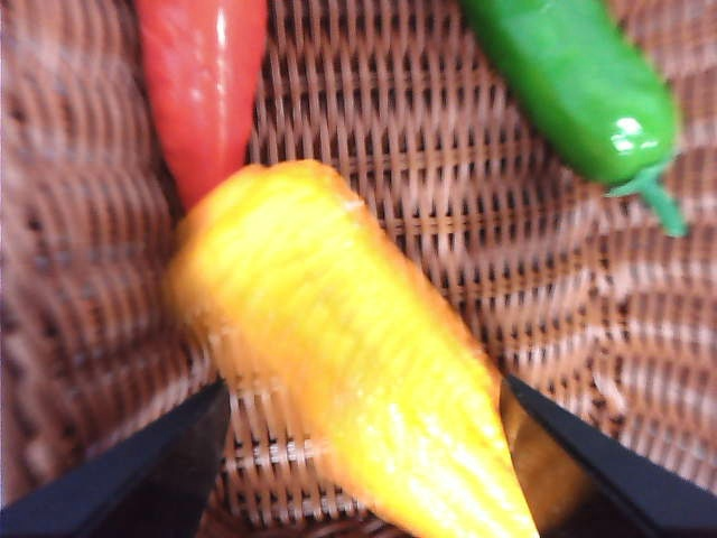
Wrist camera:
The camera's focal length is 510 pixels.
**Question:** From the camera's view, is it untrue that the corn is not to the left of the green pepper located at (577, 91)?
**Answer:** Yes.

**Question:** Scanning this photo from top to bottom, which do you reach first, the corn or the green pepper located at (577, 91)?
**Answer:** The green pepper.

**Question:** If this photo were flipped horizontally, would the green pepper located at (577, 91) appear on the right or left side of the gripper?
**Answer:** Left.

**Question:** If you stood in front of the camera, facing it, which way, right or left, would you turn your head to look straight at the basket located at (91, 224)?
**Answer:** Right.

